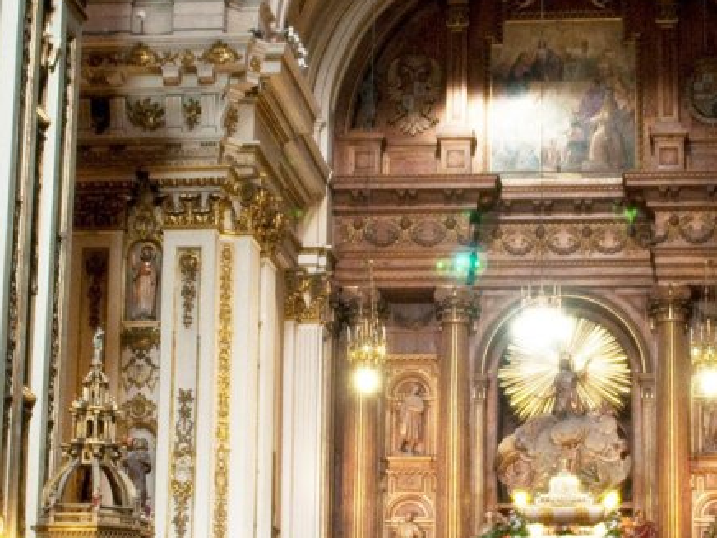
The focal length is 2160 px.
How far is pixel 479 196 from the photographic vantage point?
33150 mm

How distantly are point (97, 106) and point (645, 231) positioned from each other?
1051 cm

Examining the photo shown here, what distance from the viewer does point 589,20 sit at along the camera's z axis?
3423 centimetres

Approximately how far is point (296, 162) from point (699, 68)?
7.82 meters

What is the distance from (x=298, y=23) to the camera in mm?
30751

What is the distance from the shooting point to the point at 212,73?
25887 mm

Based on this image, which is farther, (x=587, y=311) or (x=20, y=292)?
(x=587, y=311)

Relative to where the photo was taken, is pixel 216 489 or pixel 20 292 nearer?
pixel 20 292

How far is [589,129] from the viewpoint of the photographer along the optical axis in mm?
33931

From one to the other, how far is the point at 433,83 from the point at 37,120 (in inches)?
637

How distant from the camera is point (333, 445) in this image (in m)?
33.0

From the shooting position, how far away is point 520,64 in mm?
34208

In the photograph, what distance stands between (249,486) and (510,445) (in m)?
8.01

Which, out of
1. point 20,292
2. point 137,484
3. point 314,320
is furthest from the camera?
point 314,320

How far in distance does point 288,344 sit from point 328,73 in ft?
16.0

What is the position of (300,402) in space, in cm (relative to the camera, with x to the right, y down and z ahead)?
(-82, 188, 3069)

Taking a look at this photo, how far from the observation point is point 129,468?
2508 cm

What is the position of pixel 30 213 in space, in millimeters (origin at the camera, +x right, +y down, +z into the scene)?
(-2749, -473, 18334)

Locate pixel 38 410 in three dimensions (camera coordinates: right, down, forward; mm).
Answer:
(-2696, 1191, 18524)

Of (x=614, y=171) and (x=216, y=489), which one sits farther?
(x=614, y=171)

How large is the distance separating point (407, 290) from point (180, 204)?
8.40m

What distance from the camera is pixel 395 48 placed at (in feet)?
113

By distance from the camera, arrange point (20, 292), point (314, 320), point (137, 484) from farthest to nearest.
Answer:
point (314, 320)
point (137, 484)
point (20, 292)
